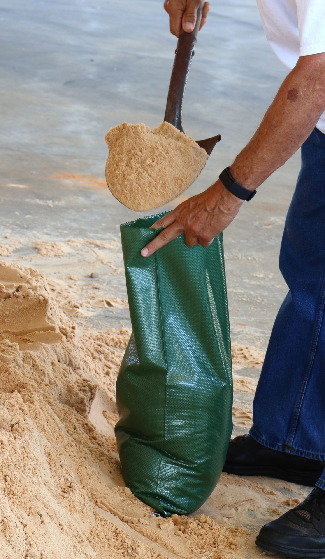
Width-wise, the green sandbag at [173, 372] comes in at 20 centimeters.
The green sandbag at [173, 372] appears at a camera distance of 155 centimeters.
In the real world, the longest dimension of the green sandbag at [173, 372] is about 56 centimeters.
